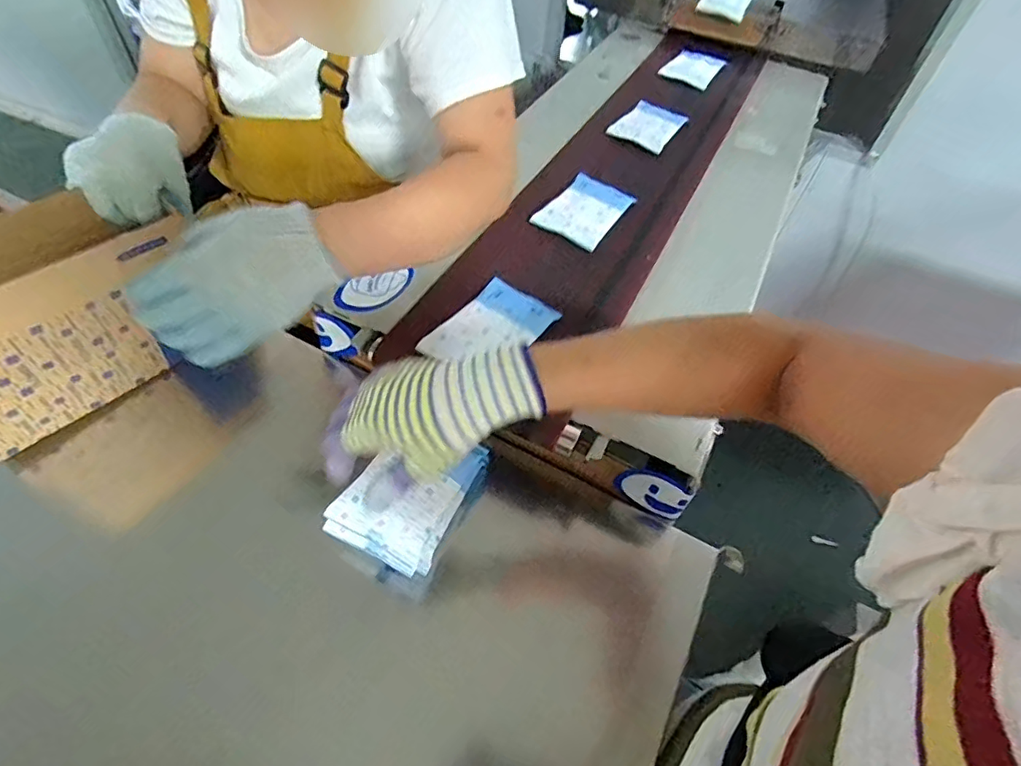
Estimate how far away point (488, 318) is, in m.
0.54
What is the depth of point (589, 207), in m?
0.68
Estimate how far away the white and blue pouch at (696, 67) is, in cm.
99.8
